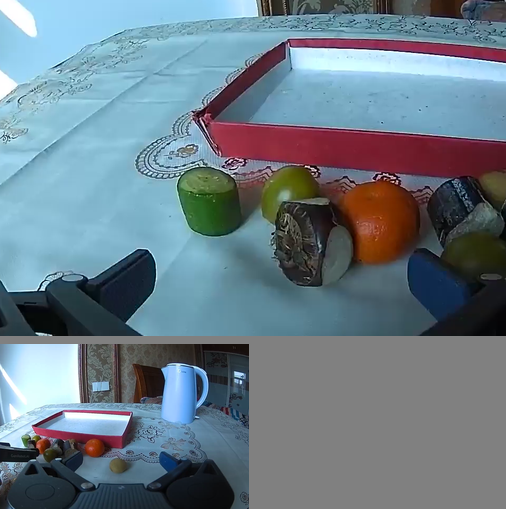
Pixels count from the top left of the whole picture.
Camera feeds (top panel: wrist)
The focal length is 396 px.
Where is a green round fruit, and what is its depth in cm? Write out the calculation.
Location: (289, 188)
Opposite edges: (260, 206), (311, 174)
Size in pixels = √((311 − 260)² + (206 − 174)²) = 60 px
Actual size ≈ 3.2 cm
Distance from the camera = focal length × actual size / size in pixels = 396 × 3.2 / 60 = 21.1 cm
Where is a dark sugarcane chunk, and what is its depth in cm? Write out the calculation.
Location: (310, 244)
Opposite edges: (307, 198), (317, 287)
Size in pixels = √((317 − 307)² + (287 − 198)²) = 90 px
Actual size ≈ 3.9 cm
Distance from the camera = focal length × actual size / size in pixels = 396 × 3.9 / 90 = 17.2 cm
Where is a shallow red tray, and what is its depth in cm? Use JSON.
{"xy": [423, 151], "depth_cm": 22.8}
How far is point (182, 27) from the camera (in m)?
0.72
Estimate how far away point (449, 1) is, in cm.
113.1
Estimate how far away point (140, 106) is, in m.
0.39
